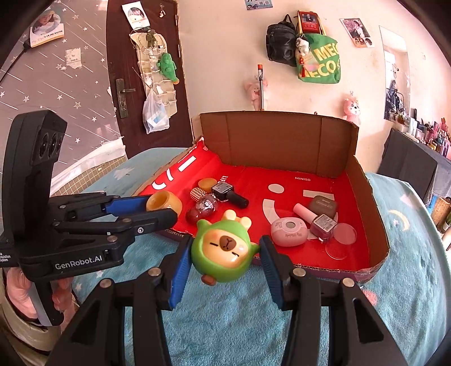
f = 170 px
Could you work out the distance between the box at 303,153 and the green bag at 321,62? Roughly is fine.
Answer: 98 centimeters.
